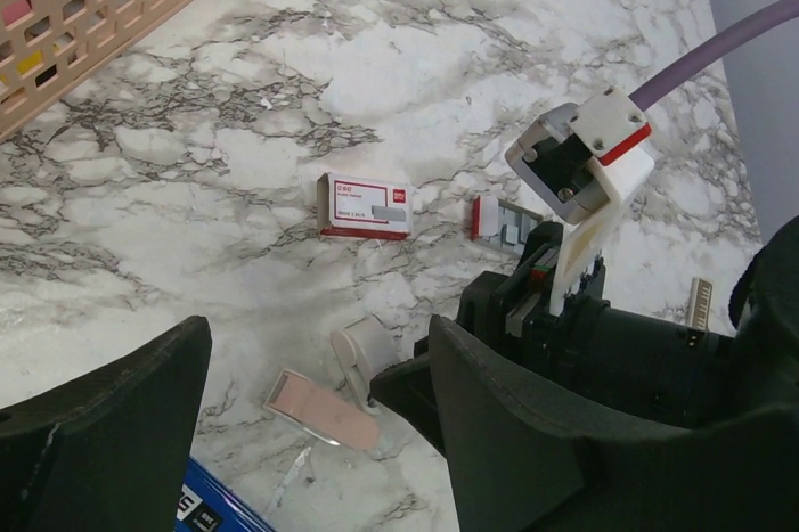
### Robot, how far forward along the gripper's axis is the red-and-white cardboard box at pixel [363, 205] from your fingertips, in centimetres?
16.9 centimetres

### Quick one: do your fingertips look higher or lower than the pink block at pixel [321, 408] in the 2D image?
higher

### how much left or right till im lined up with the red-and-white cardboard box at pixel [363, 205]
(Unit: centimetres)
right: 2.3 centimetres

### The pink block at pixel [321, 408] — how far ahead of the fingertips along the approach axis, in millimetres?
39 millimetres

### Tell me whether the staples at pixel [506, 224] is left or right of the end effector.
right

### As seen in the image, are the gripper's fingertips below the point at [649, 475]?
no

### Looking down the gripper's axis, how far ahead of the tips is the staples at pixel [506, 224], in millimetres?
204 millimetres

